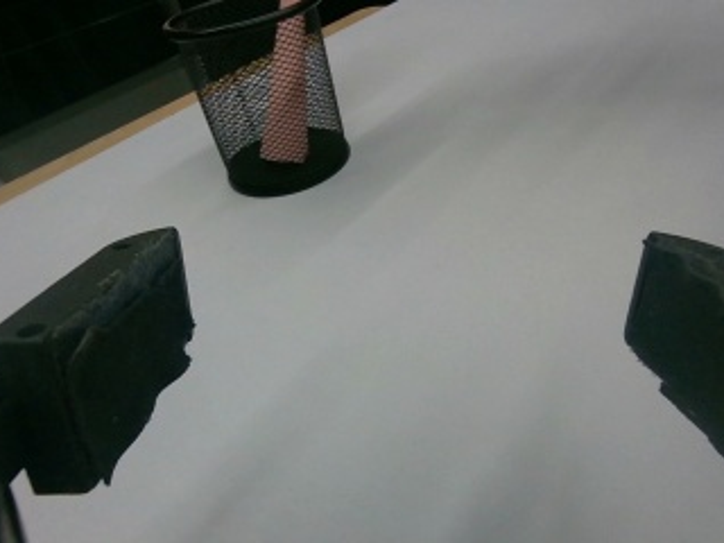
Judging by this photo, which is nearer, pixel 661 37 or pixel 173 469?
pixel 173 469

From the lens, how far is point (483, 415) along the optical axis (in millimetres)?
166

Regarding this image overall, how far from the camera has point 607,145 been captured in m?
0.284

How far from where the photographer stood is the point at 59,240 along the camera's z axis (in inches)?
12.40

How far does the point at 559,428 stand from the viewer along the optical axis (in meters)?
0.157

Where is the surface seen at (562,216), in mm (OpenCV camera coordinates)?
(100, -28, 242)

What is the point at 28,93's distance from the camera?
4.963 feet

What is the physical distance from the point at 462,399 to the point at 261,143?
192mm

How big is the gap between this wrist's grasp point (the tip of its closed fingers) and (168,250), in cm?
5.2

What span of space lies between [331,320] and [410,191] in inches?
4.14

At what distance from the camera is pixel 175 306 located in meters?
0.092

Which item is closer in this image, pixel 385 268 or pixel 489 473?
pixel 489 473

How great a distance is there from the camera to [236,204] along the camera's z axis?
0.309 m

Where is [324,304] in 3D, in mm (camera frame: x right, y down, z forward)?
(-17, 15, 225)

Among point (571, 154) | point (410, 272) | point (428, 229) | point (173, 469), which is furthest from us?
point (571, 154)

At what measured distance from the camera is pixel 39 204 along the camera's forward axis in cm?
36.5

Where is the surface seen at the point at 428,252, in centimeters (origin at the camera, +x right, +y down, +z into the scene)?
(3.3, -0.9, 24.0)

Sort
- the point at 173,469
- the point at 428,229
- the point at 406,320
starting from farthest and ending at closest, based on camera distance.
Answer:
the point at 428,229, the point at 406,320, the point at 173,469

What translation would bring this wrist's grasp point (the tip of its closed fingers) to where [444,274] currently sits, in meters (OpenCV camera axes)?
(0.025, 0.000, 0.114)

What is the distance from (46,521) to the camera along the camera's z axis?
6.54 inches

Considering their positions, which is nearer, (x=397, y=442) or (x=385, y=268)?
(x=397, y=442)

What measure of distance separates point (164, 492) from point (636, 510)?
0.484 ft

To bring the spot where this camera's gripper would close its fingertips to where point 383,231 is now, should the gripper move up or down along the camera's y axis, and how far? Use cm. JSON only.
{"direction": "up", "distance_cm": 2.3}

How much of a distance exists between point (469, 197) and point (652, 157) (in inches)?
4.12

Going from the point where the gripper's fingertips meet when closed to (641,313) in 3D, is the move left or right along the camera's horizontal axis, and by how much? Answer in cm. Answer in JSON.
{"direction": "right", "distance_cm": 3.7}

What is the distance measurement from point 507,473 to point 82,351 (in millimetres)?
126

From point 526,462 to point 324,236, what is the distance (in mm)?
156
